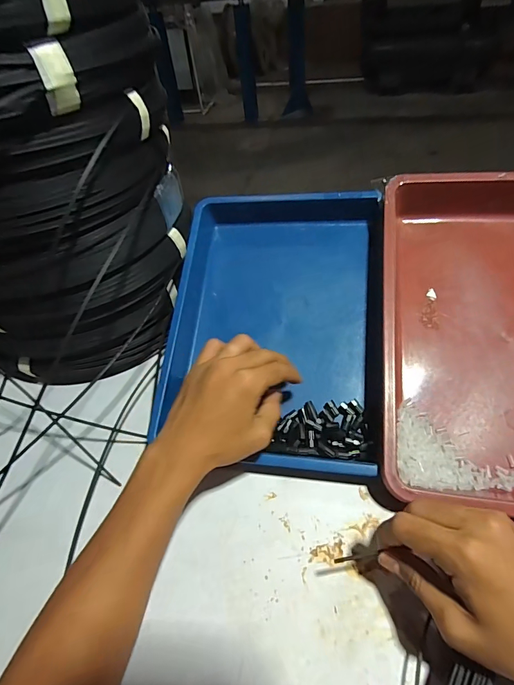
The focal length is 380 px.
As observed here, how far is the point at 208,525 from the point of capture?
1.134 ft

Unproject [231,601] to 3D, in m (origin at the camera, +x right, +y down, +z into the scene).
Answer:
(-0.020, 0.207, 0.302)

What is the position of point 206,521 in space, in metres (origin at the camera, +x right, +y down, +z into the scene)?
(-0.046, 0.164, 0.348)

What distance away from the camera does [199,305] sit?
462 millimetres

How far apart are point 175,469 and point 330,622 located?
0.166 m

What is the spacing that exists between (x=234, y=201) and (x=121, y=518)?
0.378 m

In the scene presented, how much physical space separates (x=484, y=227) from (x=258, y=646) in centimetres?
48.6

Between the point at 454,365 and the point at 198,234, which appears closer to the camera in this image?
the point at 454,365

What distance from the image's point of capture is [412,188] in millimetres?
440

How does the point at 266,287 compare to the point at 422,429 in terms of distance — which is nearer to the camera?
the point at 422,429

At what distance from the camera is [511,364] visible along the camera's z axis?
0.384 metres

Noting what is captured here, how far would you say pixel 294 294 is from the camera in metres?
0.444

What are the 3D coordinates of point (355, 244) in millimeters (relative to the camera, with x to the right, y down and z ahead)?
(119, -119, 454)

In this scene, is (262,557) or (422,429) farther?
(422,429)

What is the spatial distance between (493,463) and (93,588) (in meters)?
0.346

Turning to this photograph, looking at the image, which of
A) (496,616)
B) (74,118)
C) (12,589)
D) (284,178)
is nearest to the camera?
(496,616)

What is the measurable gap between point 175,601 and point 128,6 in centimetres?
49.0

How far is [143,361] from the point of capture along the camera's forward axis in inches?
20.08

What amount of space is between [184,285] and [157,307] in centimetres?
4.8

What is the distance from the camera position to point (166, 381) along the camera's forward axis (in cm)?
40.2

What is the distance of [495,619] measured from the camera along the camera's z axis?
8.02 inches

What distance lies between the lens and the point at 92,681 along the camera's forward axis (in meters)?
0.215

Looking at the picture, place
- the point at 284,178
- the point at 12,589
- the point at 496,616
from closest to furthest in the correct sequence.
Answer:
1. the point at 496,616
2. the point at 12,589
3. the point at 284,178
